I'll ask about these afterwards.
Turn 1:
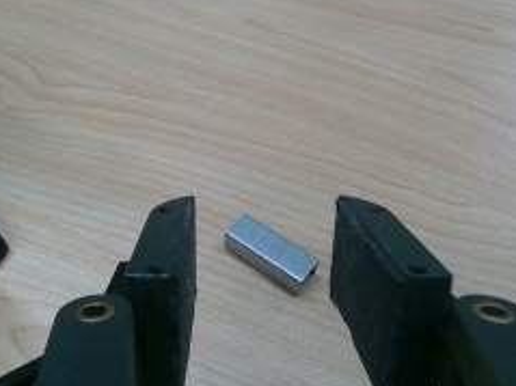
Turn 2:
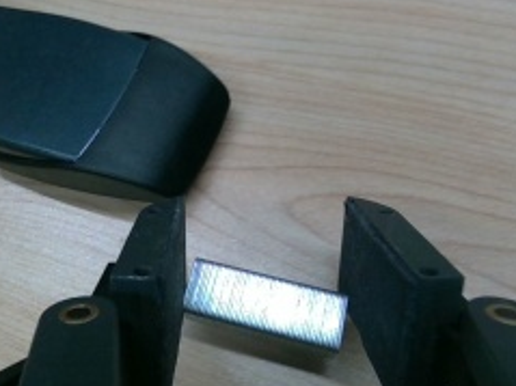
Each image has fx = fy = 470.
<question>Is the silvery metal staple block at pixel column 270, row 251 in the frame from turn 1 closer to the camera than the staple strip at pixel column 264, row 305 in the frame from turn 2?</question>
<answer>No.</answer>
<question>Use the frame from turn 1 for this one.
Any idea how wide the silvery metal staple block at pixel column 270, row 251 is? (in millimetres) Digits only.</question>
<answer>15</answer>
